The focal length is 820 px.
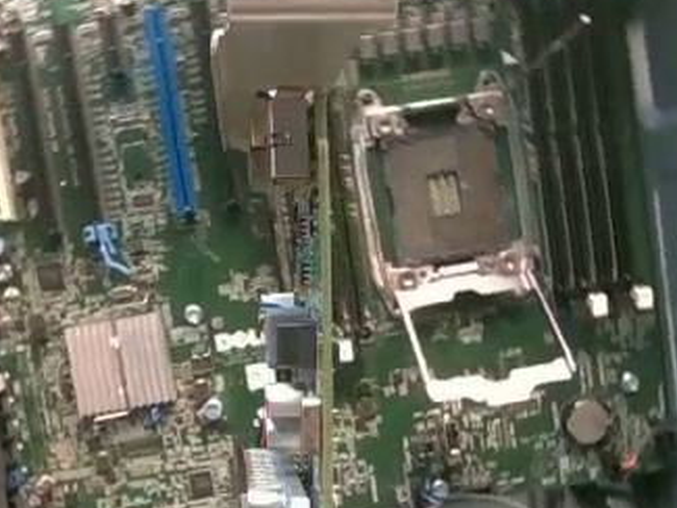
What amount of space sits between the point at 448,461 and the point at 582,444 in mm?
65

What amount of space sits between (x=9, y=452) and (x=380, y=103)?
231 millimetres

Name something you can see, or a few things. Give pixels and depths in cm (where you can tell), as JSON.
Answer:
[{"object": "CPU socket", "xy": [440, 209], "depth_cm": 38.3}, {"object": "gpu", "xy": [292, 500]}]

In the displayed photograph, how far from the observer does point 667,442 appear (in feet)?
1.283

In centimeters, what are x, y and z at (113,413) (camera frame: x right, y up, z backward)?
(-10.2, -7.2, -35.8)

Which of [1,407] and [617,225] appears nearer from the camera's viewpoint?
[1,407]

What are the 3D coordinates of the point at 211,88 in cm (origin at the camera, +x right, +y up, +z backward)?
(-5.7, 7.3, -37.0)

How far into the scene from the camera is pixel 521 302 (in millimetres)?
389

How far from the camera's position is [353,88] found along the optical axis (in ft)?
1.250

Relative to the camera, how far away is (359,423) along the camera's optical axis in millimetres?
378

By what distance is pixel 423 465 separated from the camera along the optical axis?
0.381m

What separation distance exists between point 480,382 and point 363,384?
63mm

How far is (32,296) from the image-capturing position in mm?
362

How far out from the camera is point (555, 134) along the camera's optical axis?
391 millimetres

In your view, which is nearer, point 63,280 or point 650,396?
point 63,280

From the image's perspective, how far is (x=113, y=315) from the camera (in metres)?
0.365

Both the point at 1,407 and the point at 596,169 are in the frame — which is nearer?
the point at 1,407

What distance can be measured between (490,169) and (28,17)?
21.8cm
